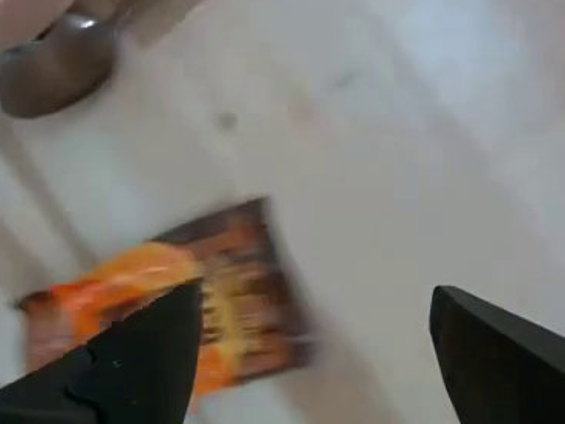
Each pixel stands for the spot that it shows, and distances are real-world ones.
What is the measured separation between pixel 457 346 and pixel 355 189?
0.130 metres

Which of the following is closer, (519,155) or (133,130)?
(519,155)

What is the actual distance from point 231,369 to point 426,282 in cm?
9.6

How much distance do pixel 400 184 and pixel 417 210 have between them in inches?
0.53

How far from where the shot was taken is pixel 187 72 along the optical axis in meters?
0.223

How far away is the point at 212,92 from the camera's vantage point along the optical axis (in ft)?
0.731

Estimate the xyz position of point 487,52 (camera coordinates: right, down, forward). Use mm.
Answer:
(85, -66, 207)

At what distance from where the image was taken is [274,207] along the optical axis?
223 mm

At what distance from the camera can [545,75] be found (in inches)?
8.05

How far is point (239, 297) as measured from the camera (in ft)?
0.738

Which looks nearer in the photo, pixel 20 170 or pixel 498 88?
pixel 498 88

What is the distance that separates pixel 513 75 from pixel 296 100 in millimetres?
90

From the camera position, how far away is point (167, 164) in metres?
0.228

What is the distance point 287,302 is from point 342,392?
0.160ft

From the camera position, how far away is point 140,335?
0.077m

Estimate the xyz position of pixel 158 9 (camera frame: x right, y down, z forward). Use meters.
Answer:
(-0.056, -0.091, 0.223)

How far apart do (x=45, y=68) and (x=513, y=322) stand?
0.206m

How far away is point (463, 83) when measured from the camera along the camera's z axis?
0.209 metres

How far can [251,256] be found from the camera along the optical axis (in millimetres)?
225

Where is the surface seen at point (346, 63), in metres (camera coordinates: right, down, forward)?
(0.027, -0.064, 0.214)
